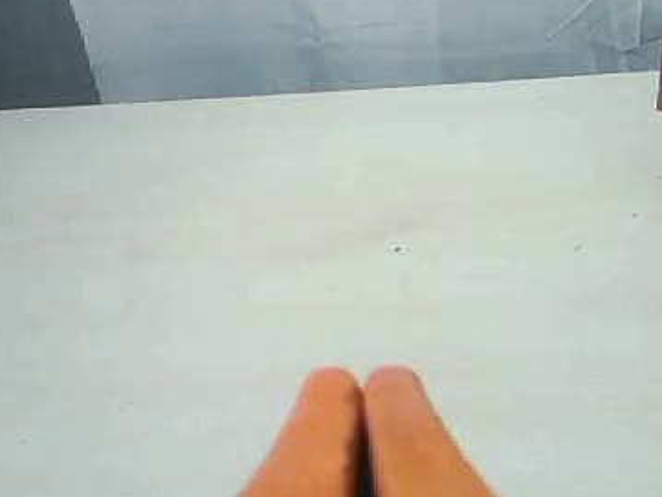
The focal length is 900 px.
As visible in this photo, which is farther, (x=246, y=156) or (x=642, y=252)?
(x=246, y=156)

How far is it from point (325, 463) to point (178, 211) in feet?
1.585

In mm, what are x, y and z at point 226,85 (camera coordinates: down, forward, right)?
(-135, 740, -86)

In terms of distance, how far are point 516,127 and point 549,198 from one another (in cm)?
10.2

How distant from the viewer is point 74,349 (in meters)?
0.456

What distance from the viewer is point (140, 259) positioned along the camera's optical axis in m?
0.520

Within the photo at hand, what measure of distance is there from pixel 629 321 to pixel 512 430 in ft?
0.305

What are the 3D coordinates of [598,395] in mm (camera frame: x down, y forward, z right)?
(63, 391, 115)

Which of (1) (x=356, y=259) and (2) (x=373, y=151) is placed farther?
(2) (x=373, y=151)

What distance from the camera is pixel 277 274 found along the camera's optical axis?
49.4 centimetres

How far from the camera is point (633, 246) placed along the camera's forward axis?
1.581ft

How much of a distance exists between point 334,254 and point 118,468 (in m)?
0.174

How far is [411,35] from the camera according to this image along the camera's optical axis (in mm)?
705

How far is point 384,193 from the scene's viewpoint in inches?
21.94

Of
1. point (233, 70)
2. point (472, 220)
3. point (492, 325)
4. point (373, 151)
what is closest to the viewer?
point (492, 325)

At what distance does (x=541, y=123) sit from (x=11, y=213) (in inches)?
14.06

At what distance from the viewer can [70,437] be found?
404mm

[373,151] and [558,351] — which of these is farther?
[373,151]

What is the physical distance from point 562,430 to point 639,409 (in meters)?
0.035

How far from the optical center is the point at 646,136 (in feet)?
1.918

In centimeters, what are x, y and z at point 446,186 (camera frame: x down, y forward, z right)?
(-3.9, 55.8, 7.2)

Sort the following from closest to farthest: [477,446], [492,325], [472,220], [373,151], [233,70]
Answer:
[477,446] → [492,325] → [472,220] → [373,151] → [233,70]

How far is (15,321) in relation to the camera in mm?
482
